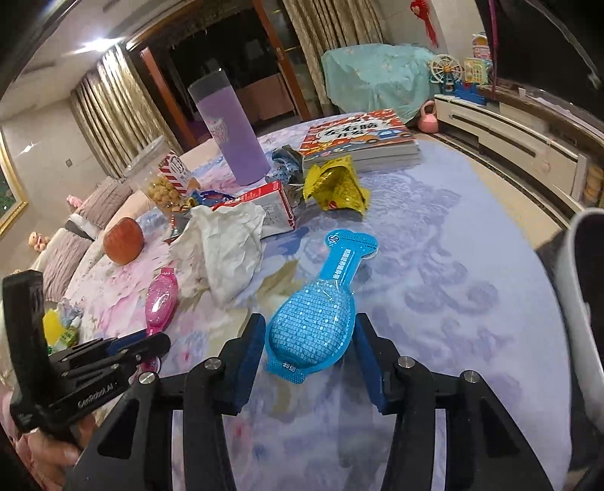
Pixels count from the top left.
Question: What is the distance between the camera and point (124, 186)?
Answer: around 179.3 cm

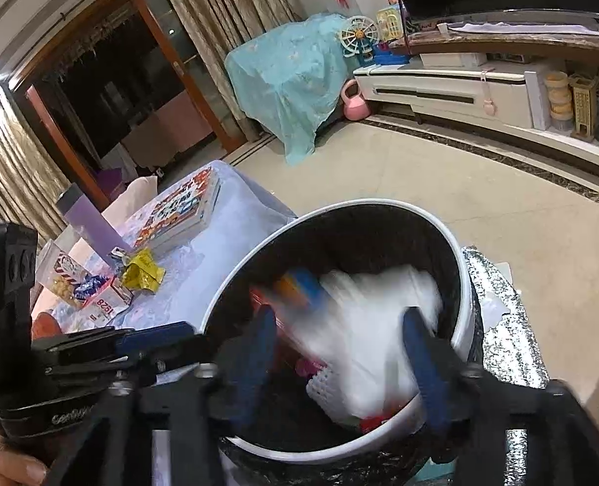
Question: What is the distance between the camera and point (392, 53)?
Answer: around 120.4 cm

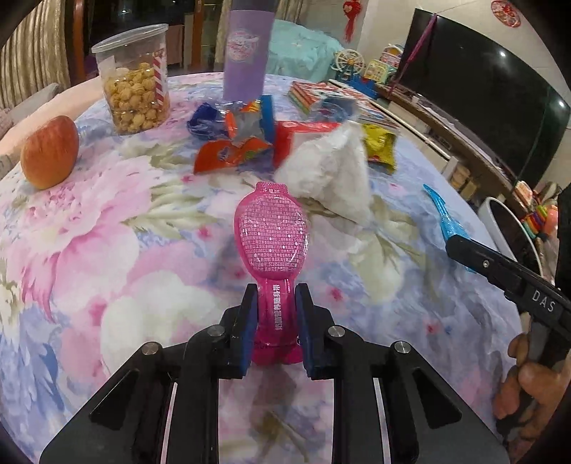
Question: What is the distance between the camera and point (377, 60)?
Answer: around 121.2 cm

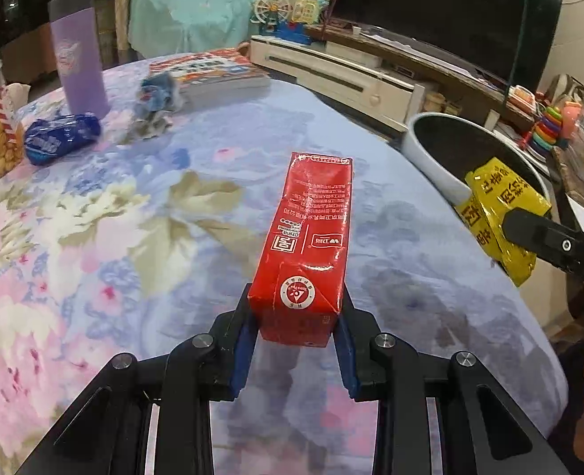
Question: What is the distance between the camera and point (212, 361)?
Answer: around 7.3 cm

